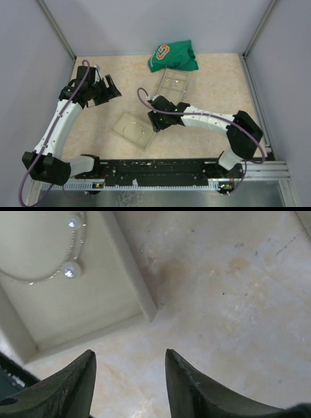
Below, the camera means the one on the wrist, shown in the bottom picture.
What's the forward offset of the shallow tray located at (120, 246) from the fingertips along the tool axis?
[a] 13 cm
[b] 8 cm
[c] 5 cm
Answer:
b
